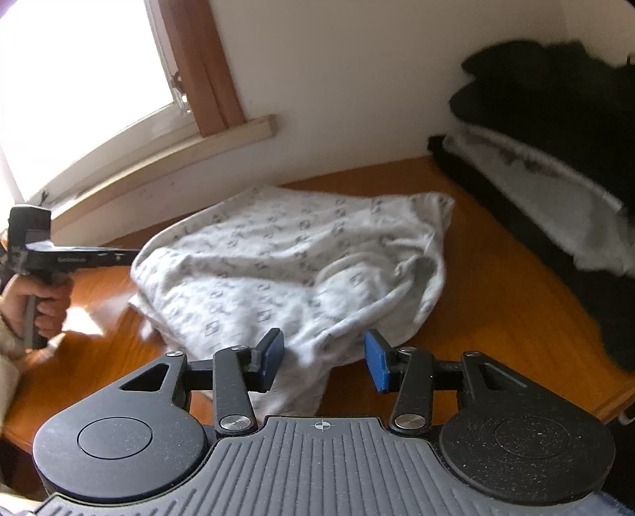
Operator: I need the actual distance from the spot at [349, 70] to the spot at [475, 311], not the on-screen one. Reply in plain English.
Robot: roughly 34.5 centimetres
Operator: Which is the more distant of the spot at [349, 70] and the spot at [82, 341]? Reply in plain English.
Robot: Farther: the spot at [349, 70]
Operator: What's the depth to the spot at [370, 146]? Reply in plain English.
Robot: The spot at [370, 146] sits about 42.3 centimetres away.
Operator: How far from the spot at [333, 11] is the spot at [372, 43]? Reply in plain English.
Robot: Roughly 7.4 centimetres in a straight line.
